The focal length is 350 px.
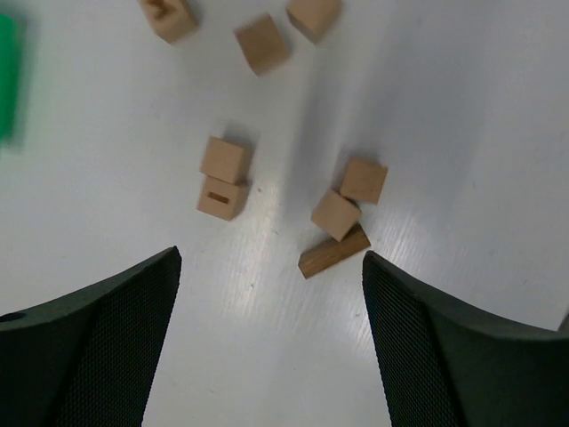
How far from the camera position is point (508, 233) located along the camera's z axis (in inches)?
11.01

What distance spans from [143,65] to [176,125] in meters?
0.06

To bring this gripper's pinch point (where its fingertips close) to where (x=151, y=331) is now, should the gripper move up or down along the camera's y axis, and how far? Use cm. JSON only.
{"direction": "down", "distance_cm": 2.2}

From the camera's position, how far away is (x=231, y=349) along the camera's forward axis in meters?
0.33

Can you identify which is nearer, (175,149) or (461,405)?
(461,405)

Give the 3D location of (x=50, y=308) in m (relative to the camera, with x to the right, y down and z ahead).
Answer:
(-0.057, 0.023, 0.085)

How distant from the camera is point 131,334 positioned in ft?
0.34

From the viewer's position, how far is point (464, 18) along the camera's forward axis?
0.26 m

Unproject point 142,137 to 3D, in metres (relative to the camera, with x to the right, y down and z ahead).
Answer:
(-0.123, -0.068, 0.303)

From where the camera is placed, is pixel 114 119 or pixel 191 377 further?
pixel 191 377

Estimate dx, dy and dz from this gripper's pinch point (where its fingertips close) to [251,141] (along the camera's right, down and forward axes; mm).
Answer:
(-21, -80, 143)

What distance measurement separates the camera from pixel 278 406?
33.3cm

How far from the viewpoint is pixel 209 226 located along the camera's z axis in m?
0.31

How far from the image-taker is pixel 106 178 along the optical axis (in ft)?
1.03

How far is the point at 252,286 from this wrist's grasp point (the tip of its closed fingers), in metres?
0.17

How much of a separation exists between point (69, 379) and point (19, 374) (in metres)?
0.02

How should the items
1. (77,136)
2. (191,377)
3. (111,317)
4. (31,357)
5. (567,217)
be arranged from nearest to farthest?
(31,357)
(111,317)
(567,217)
(77,136)
(191,377)

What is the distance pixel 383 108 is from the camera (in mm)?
275

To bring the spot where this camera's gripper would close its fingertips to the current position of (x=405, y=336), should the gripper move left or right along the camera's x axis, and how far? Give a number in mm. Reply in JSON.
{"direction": "right", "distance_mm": 39}

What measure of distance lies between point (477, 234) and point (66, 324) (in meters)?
0.29

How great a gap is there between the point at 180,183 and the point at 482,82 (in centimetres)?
25.7

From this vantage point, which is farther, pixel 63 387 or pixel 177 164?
pixel 177 164

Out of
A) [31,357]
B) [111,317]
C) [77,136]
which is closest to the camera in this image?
[31,357]

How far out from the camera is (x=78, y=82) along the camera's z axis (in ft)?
0.99

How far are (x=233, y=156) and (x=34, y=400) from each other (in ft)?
0.71

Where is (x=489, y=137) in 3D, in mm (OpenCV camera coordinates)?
(161, -61, 269)

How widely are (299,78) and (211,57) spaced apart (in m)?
0.07
